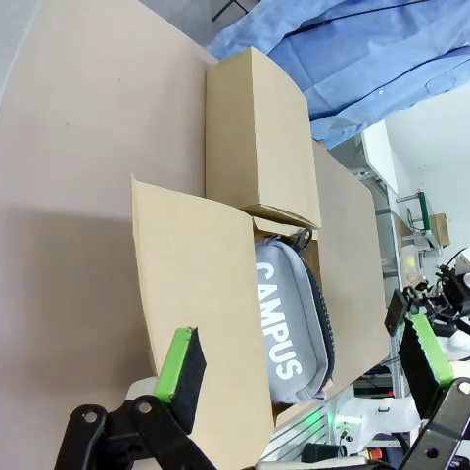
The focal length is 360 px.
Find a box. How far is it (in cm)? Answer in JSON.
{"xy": [182, 283], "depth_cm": 24.4}
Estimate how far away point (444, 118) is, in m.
2.600
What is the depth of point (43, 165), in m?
0.262
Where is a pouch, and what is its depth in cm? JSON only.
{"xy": [286, 327], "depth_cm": 40.4}
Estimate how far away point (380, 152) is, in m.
1.689
